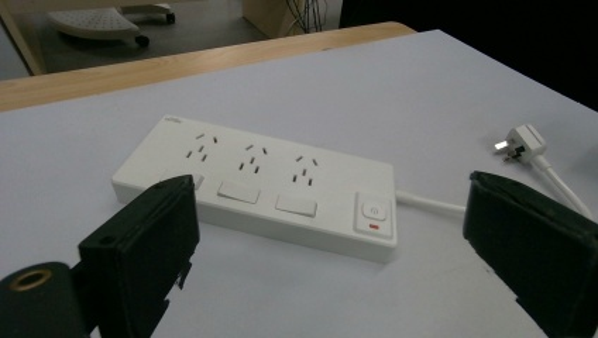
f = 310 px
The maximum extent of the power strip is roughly 0.21 meters.
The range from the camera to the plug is 0.32 meters.
